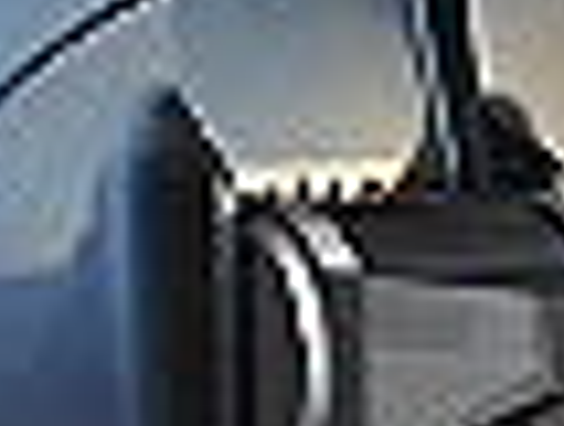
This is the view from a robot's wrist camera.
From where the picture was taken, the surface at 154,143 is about 46.7 centimeters away.
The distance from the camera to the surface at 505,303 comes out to 34.6 centimeters.
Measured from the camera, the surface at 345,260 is 41.0 centimeters away.
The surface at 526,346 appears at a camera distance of 34.3 centimeters.
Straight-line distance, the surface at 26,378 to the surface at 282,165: 18.9 centimeters.
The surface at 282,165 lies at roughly 53.9 centimeters from the camera.
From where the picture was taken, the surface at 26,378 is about 42.8 centimeters away.
